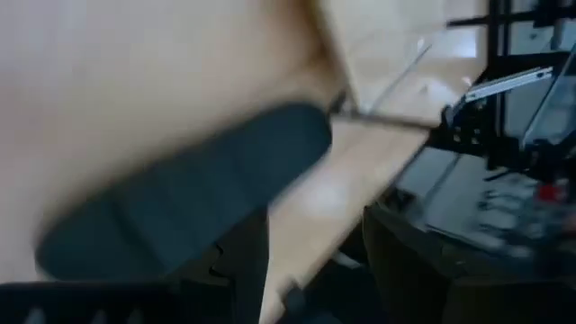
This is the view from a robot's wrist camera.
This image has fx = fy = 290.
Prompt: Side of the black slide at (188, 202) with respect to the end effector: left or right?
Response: I'm going with left.

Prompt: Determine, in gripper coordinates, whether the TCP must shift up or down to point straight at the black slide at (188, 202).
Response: It's down.

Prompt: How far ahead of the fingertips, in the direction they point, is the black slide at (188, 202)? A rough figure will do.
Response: About 11 centimeters along the axis.

